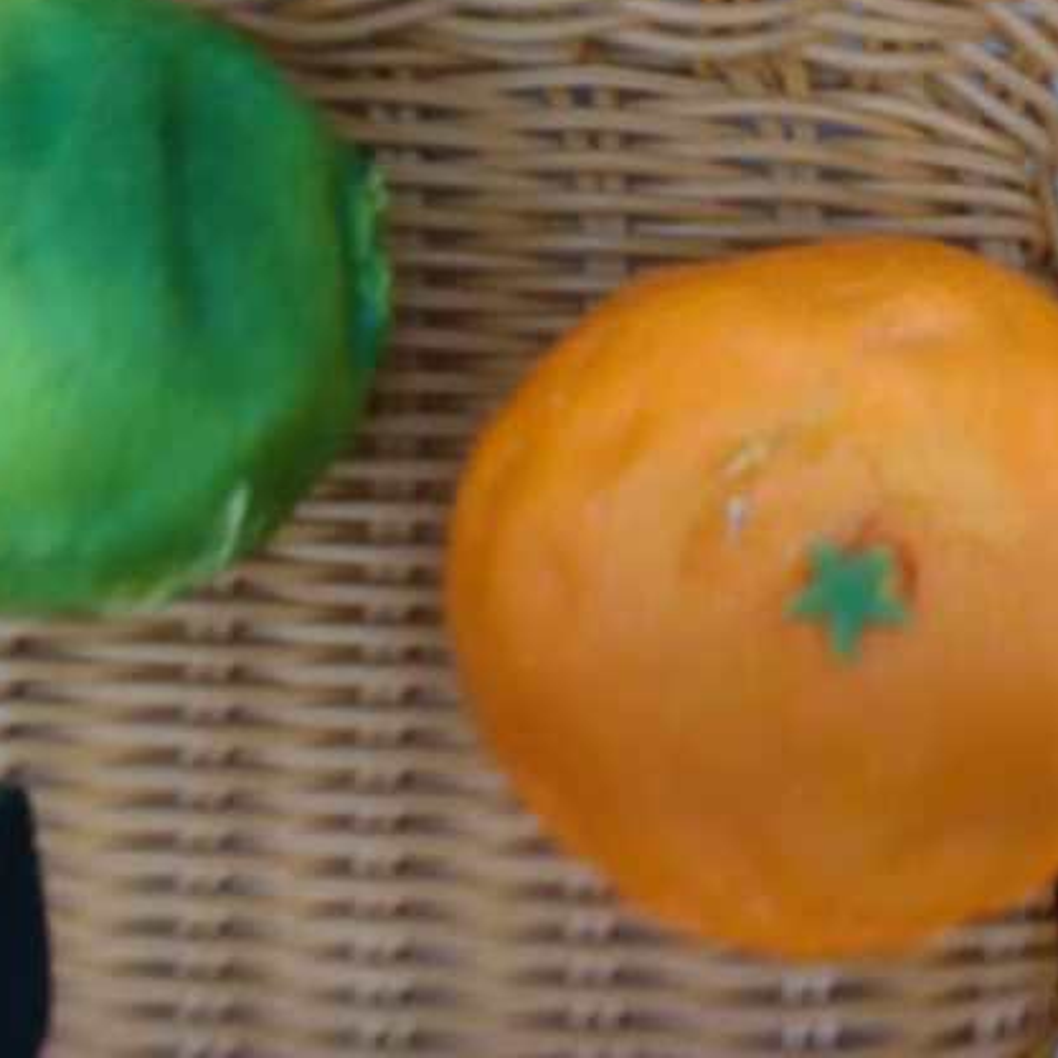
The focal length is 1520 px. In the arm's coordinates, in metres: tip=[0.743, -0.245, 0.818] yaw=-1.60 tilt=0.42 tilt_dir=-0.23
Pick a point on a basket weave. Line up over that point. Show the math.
Basket weave: pixel (561, 69)
Going straight down, the gripper lands at: (551, 773)
Offset right in the image ≈ 0.006 m
Offset up in the image ≈ 0.082 m
Image right, in the arm's axes = (cos(yaw), sin(yaw)) = (cos(-1.60), sin(-1.60)) = (-0.029, -1.000)
Image up, in the arm's axes = (-sin(yaw), cos(yaw)) = (1.000, -0.029)
Move = offset right * image right + offset up * image up = 0.006 * (-0.029, -1.000) + 0.082 * (1.000, -0.029) = (0.082, -0.008) m
Goal = tip + move = (0.743, -0.245) + (0.082, -0.008) = (0.825, -0.253) m
Distance to move = sqrt(0.082^2 + (-0.008)^2) = 0.082 m
Lined up before the move (within 0.02 m)? 0.082 >= 0.02, so no
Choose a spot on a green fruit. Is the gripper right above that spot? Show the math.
Green fruit: pixel (29, 285)
Going straight down, the gripper lands at: (551, 773)
Offset right in the image ≈ -0.047 m
Offset up in the image ≈ 0.046 m
Image right, in the arm's axes = (cos(yaw), sin(yaw)) = (cos(-1.60), sin(-1.60)) = (-0.029, -1.000)
Image up, in the arm's axes = (-sin(yaw), cos(yaw)) = (1.000, -0.029)
Move = offset right * image right + offset up * image up = -0.047 * (-0.029, -1.000) + 0.046 * (1.000, -0.029) = (0.047, 0.046) m
Goal = tip + move = (0.743, -0.245) + (0.047, 0.046) = (0.790, -0.199) m
Distance to move = sqrt(0.047^2 + 0.046^2) = 0.066 m
Lined up (within 0.02 m)? 0.066 >= 0.02, so no
